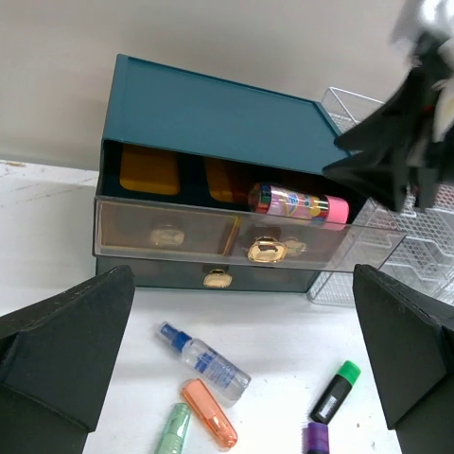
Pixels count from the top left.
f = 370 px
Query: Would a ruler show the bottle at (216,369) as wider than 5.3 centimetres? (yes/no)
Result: No.
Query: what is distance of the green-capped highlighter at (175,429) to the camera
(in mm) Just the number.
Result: 392
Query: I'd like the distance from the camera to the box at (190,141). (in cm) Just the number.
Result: 40
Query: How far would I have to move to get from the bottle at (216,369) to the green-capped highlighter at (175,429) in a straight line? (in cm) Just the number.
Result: 8
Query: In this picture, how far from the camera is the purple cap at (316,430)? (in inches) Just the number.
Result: 17
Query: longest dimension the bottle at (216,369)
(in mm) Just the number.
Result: 128
